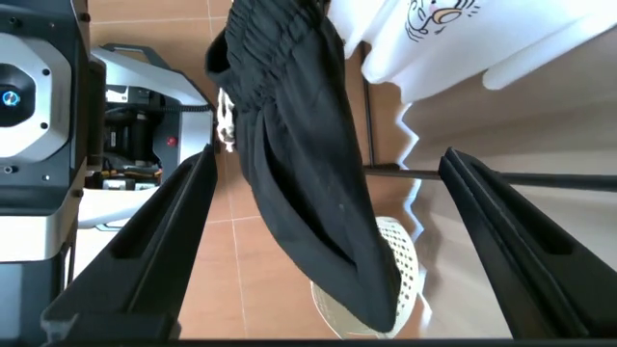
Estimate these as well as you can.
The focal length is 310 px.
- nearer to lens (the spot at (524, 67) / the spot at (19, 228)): the spot at (19, 228)
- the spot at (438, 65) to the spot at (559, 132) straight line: 12.5 in
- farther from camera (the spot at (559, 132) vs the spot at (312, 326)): the spot at (312, 326)
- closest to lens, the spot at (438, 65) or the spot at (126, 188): the spot at (438, 65)
